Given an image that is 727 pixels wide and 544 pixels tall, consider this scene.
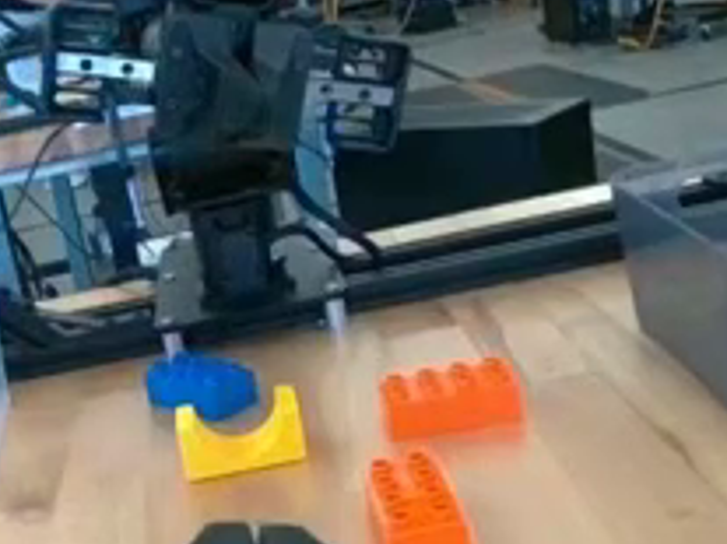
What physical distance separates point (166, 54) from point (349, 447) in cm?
21.6

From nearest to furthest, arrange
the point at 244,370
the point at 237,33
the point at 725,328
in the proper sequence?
the point at 725,328 < the point at 237,33 < the point at 244,370

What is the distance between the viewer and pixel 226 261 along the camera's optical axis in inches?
29.56

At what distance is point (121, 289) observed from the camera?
34.47 inches

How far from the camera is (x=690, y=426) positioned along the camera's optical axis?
0.541 metres

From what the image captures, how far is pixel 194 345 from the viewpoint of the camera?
2.414ft

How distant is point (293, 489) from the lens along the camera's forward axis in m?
0.530

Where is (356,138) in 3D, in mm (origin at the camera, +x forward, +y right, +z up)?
(633, -7, 71)

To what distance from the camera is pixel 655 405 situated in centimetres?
56.5

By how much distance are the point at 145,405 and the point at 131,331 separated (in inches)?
3.60

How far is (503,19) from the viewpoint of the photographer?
5.592 meters

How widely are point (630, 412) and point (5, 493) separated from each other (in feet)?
1.029

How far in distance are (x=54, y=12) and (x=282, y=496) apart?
26.8cm

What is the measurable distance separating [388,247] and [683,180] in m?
0.216

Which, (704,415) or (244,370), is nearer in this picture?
(704,415)

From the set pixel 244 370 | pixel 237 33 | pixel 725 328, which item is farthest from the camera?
pixel 244 370

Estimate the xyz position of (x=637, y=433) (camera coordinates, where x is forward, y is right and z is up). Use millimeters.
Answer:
(540, 120, -74)

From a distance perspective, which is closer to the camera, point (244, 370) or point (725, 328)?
point (725, 328)

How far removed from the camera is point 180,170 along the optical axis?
2.412ft

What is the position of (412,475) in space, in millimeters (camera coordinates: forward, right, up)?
(483, 19, -86)

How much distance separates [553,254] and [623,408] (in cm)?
22.4

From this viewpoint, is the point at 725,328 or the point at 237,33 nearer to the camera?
the point at 725,328

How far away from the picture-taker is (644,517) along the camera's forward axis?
0.468 metres
